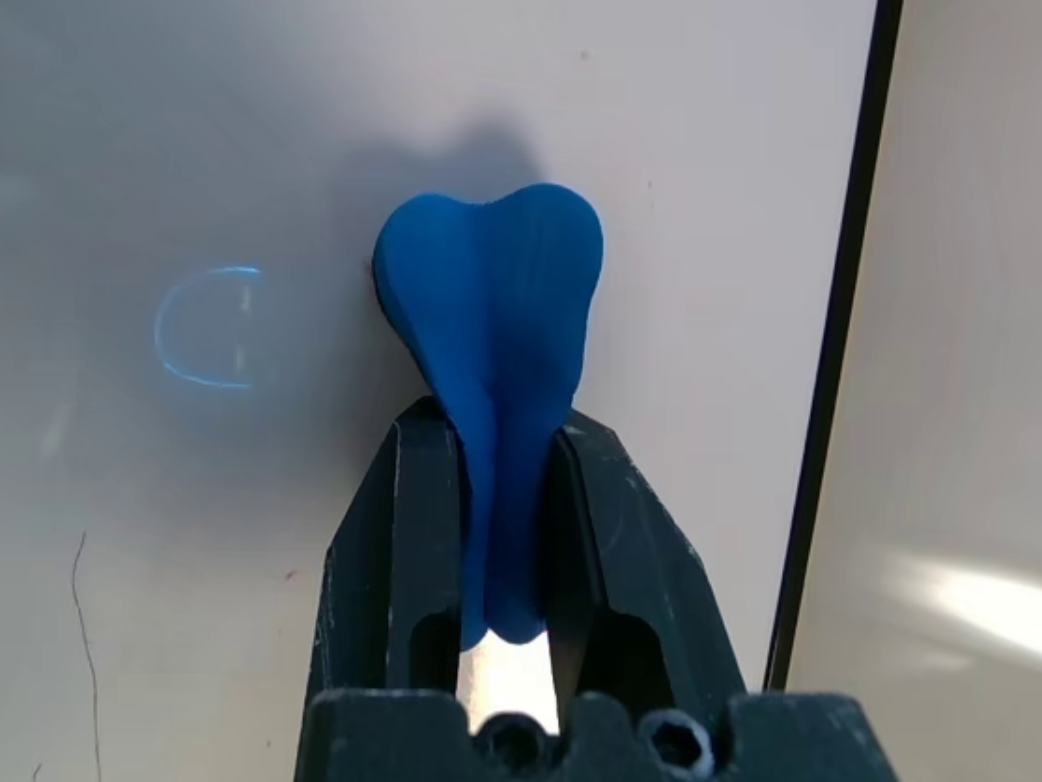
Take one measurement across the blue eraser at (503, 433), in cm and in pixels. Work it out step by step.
Physical span ≈ 7.0 cm
Endpoints: (483, 204), (522, 643)
Apparent span = √((522 − 483)² + (643 − 204)²) = 441 px
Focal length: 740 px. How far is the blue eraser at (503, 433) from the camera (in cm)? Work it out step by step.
Distance = focal length × physical span / apparent span = 740 × 7.0 / 441 = 11.7 cm
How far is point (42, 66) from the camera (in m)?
0.109
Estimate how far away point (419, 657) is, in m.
0.076
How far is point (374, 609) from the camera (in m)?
0.079
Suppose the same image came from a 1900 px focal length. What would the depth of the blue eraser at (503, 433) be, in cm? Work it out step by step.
Distance = focal length × physical span / apparent span = 1900 × 7.0 / 441 = 30.2 cm
